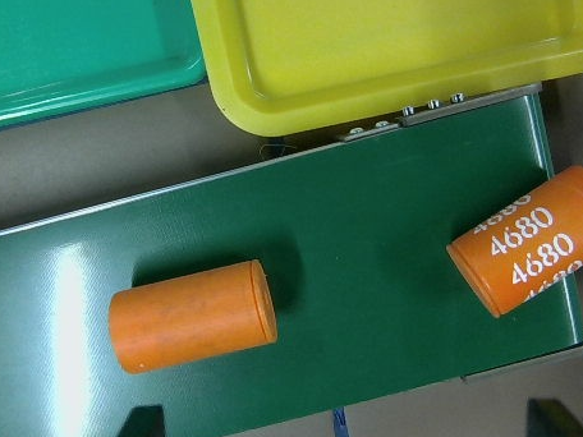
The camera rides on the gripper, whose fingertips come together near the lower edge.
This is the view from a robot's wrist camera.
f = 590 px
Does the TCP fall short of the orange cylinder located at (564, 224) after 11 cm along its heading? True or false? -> True.
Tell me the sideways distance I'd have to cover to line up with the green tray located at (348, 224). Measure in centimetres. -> Looks like 1.6 cm right.
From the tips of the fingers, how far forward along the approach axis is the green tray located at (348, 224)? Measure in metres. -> 0.183 m more.
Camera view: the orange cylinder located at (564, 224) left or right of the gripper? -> It's right for the orange cylinder located at (564, 224).
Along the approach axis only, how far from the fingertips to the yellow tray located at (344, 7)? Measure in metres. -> 0.245 m from the fingertips.
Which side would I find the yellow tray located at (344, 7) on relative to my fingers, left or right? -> I'm going with right.
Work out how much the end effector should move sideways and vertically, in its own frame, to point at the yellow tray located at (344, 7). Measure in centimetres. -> It's 1.8 cm right and 15.8 cm up.
